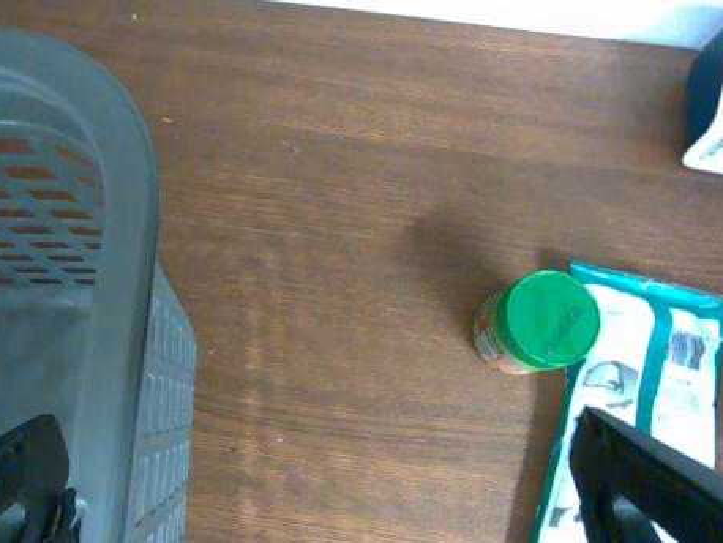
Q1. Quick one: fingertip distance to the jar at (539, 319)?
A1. 0.301 metres

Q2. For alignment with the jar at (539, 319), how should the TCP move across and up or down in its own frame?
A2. right 0.151 metres and down 0.121 metres

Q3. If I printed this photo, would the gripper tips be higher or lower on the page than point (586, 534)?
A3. higher

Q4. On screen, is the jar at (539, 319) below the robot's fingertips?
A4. no

